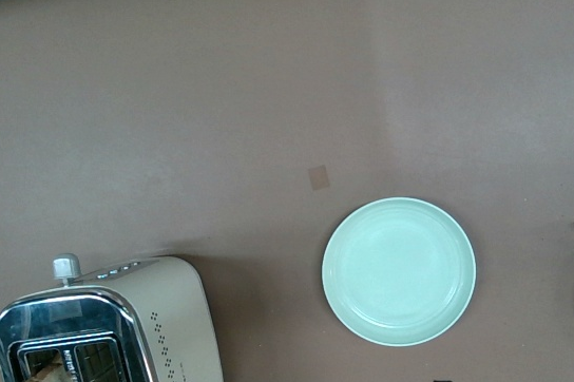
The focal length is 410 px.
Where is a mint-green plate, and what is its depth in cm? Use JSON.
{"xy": [398, 263], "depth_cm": 54.7}
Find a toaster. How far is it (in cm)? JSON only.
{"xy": [127, 326], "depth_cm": 39.3}
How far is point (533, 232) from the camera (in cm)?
54.0
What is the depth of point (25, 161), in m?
0.558
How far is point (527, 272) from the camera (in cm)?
54.8
